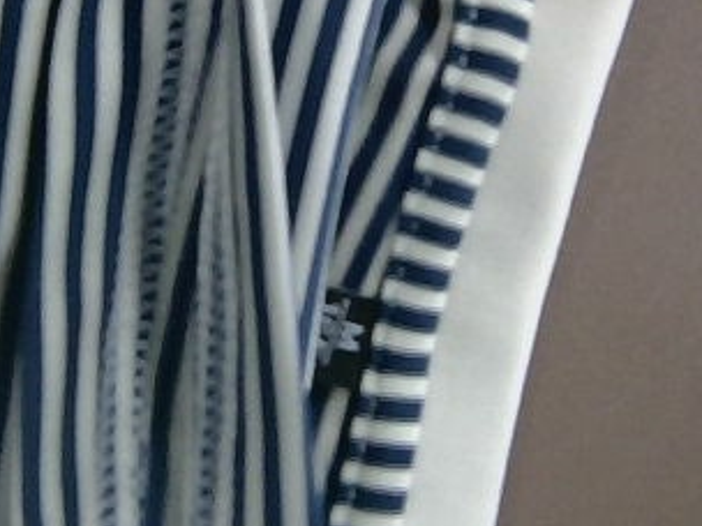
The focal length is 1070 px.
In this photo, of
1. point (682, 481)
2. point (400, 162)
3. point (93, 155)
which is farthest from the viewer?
point (682, 481)

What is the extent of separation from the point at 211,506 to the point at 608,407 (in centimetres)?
7.6

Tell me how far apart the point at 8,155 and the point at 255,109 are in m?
0.03

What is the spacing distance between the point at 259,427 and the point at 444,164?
0.05 metres

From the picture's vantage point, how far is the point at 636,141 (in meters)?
0.18

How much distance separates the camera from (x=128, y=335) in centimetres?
14.5

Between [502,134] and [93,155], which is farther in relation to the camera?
[502,134]

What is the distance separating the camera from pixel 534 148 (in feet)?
0.55

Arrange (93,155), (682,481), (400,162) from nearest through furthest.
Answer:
(93,155) < (400,162) < (682,481)

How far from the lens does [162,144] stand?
14.2 centimetres

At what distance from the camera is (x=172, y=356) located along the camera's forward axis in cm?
14.8

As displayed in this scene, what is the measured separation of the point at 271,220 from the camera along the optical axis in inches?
5.32

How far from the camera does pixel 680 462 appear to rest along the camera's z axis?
0.649 ft

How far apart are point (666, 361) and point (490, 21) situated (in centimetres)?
7.2

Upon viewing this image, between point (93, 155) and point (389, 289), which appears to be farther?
point (389, 289)

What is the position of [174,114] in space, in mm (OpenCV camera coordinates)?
(-24, -20, 141)

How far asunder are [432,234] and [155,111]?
4.6 centimetres

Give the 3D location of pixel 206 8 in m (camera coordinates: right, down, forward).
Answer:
(-0.019, -0.034, 0.139)

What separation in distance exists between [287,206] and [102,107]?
28mm

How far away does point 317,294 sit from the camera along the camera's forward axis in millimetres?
150

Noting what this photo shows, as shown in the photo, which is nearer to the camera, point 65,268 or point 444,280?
point 65,268

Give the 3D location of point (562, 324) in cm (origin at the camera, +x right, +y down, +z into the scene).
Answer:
(3.5, 1.0, 18.4)

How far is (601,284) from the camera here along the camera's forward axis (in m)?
0.19
